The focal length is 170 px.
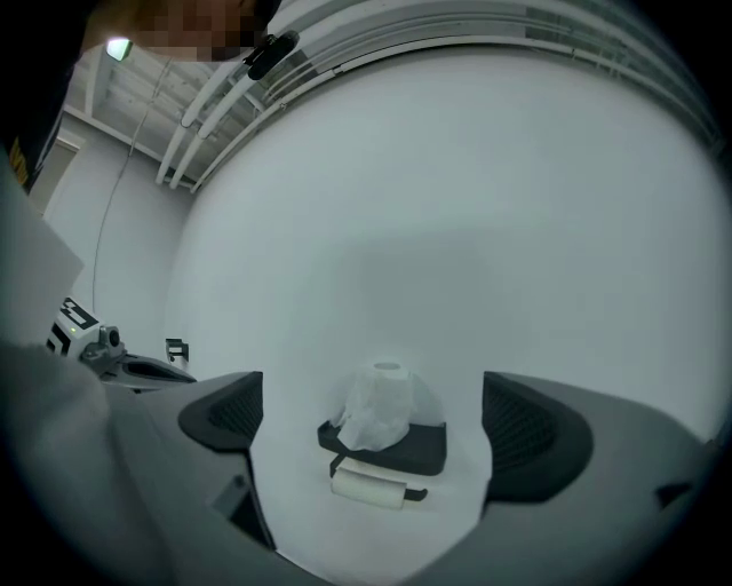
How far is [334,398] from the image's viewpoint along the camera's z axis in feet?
0.945

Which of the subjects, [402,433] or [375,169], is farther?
[375,169]

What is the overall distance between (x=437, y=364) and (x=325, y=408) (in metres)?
0.225

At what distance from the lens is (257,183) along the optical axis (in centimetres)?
57.8

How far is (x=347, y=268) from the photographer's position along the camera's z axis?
32.8cm

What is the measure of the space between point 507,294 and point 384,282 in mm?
195

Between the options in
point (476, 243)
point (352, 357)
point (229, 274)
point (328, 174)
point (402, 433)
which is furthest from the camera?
point (229, 274)

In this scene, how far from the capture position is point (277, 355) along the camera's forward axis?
1.176ft

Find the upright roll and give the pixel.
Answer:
(379, 409)

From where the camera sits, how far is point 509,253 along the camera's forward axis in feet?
0.729

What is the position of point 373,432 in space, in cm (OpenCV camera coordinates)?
(0.7, 18.1, 18.6)

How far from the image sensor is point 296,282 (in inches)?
14.64

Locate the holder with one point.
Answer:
(418,452)

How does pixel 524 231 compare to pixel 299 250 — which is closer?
pixel 524 231

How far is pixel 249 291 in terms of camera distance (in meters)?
0.442

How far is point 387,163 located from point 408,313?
0.336m

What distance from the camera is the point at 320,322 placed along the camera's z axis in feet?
1.079

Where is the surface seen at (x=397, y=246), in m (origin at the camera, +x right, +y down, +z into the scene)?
(0.052, -0.078, 0.296)

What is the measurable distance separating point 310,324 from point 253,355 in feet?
0.719
